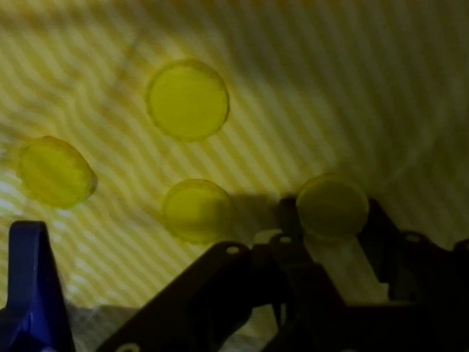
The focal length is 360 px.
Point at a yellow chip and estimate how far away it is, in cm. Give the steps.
Pixel: (332, 204)
Edge pixels: (298, 191), (362, 226)
Apparent size = √((362 - 298)² + (226 - 191)²) = 73 px
Actual size ≈ 3.3 cm
Distance = focal length × actual size / apparent size = 360 × 3.3 / 73 = 16.3 cm
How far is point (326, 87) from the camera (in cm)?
13.7
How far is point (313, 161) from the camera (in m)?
0.151
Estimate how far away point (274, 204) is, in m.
0.162
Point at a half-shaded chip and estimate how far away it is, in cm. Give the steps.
Pixel: (197, 210)
Edge pixels: (160, 213), (233, 212)
Apparent size = √((233 - 160)² + (213 - 212)²) = 73 px
Actual size ≈ 3.4 cm
Distance = focal length × actual size / apparent size = 360 × 3.4 / 73 = 16.8 cm
